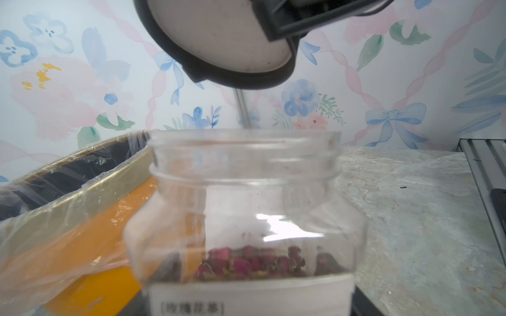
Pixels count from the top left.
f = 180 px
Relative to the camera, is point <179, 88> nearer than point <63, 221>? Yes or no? no
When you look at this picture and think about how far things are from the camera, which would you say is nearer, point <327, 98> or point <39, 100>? point <39, 100>
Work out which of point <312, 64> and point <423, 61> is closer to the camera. point <423, 61>
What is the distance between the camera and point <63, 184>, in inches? 11.7
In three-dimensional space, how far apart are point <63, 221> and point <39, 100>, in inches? 16.4
